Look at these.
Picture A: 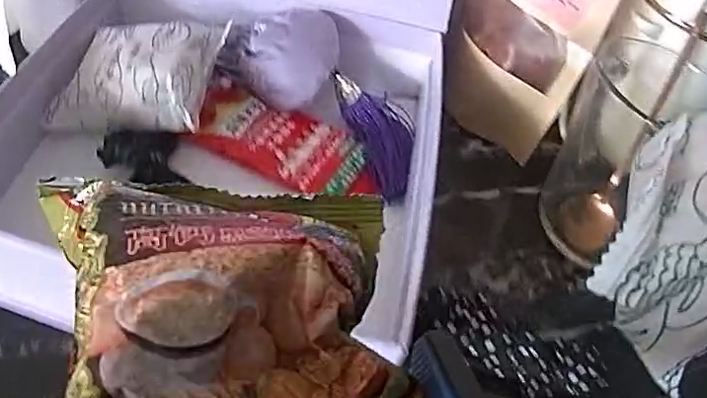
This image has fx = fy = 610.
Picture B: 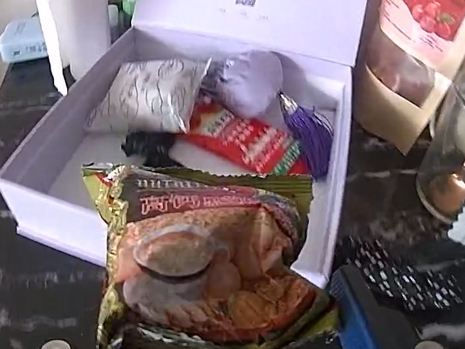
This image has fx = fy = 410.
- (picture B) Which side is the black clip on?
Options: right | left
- left
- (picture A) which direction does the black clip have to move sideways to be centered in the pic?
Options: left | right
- right
